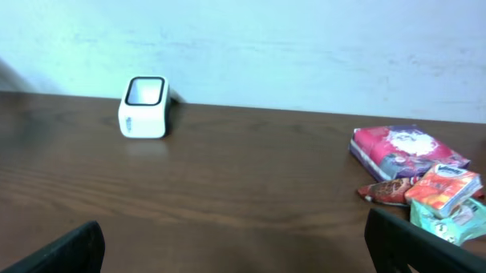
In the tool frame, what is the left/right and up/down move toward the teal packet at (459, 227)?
You'd move 11.3in to the right and 6.2in down.
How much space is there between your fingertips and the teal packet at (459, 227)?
The teal packet at (459, 227) is 14.6in away.
